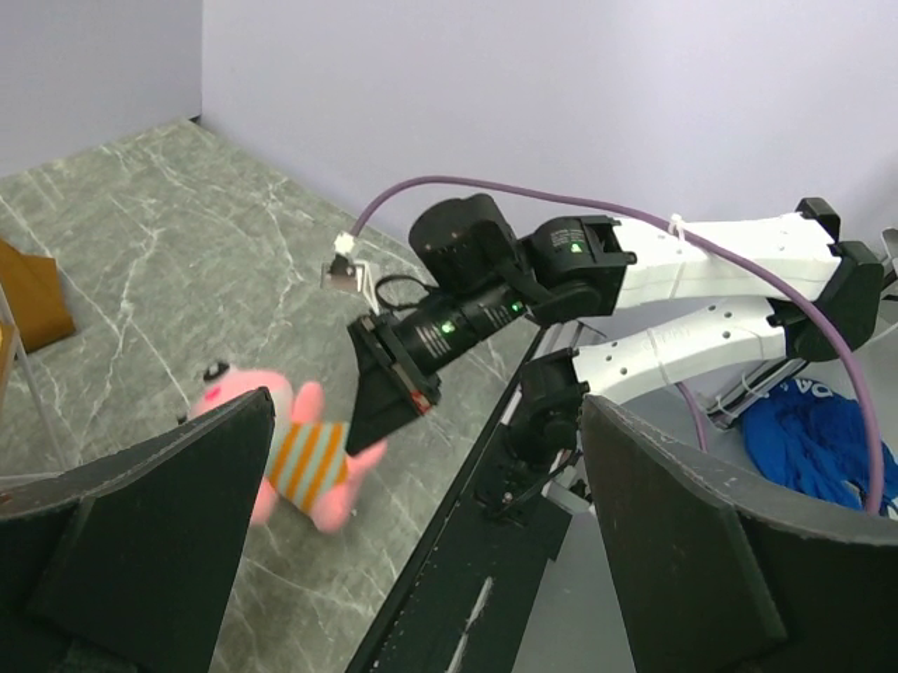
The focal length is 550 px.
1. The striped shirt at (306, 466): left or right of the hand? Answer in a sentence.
The lateral correction needed for the striped shirt is to the left.
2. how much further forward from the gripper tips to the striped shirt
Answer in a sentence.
Along the gripper's pointing direction, the striped shirt lies ahead of the fingertips by 5.4 in.
